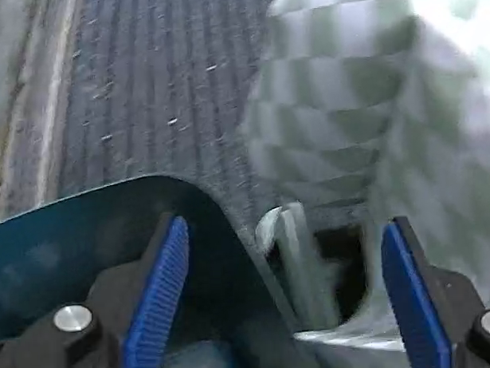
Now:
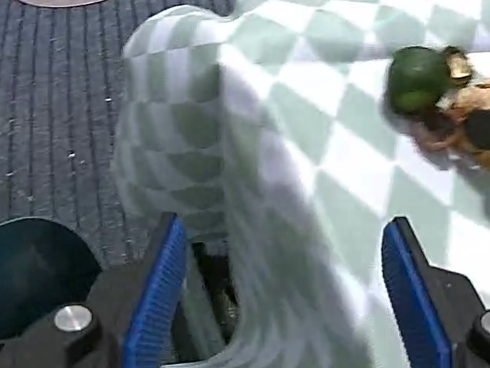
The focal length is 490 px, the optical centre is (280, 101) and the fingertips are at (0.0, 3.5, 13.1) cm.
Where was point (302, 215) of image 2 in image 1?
out of view
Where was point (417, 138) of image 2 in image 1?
out of view
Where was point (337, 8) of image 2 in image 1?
out of view
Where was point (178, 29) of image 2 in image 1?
out of view
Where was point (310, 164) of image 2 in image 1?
out of view
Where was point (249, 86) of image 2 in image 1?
[449, 38]
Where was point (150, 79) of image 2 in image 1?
[313, 34]
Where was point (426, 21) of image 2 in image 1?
out of view
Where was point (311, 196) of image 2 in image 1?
out of view
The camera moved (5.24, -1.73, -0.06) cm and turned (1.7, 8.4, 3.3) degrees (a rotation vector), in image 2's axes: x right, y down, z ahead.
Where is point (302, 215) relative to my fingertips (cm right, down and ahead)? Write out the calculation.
Match in image 1: out of view, so can't triangulate
Depth ≈ 16.6 cm
Right of the camera = (x - centre x) * depth / focal length = (302 - 280) * 16.6 / 490 = 0.7 cm
Down from the camera = (y - centre y) * depth / focal length = (215 - 101) * 16.6 / 490 = 3.9 cm
Offset = (right, down, depth) - fingertips = (0.7, 3.9, 16.6) - (0.0, 3.5, 13.1) = (0.7, 0.4, 3.5) cm
Between the fingers? no
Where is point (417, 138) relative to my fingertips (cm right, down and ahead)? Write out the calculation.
Match in image 1: out of view, so can't triangulate
Depth ≈ 20.7 cm
Right of the camera ≈ 6.0 cm
Down from the camera ≈ 1.6 cm
Offset = (right, down, depth) - fingertips = (6.0, 1.6, 20.7) - (0.0, 3.5, 13.1) = (6.0, -1.9, 7.6) cm
Between the fingers? no
